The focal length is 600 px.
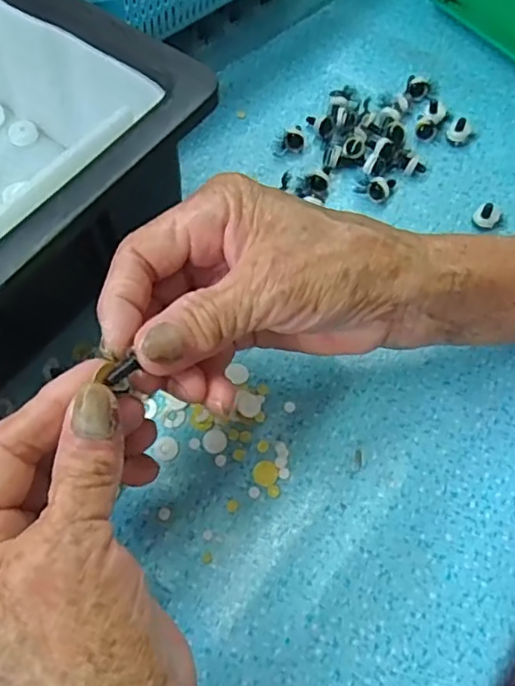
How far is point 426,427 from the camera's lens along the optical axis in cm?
28.1

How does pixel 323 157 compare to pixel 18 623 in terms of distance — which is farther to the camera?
pixel 323 157

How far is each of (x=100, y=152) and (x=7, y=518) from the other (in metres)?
0.14

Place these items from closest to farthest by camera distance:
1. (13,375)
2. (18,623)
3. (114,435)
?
1. (18,623)
2. (114,435)
3. (13,375)

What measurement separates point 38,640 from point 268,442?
0.449ft

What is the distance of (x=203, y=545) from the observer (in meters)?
0.27

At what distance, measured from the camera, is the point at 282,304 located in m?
0.21

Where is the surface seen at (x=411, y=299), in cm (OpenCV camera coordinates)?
(5.7, -1.7, 22.9)

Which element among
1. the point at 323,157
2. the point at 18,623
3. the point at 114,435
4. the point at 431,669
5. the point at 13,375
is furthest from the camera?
the point at 323,157

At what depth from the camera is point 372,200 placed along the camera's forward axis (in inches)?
13.49

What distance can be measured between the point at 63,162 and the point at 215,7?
204mm

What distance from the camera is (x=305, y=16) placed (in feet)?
1.34

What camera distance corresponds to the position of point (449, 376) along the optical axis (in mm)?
291

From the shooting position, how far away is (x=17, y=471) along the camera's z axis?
0.645 ft

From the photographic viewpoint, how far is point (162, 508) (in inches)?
10.73

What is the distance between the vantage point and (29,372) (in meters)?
0.30

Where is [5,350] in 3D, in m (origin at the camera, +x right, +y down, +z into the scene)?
(-0.124, 0.003, 0.293)

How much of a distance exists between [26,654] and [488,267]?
20.0 cm

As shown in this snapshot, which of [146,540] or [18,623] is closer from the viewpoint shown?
[18,623]

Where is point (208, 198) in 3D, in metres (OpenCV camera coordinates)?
(-0.019, -0.056, 0.225)

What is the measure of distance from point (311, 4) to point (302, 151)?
137 millimetres

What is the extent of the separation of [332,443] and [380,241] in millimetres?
105

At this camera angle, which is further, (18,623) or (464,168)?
(464,168)
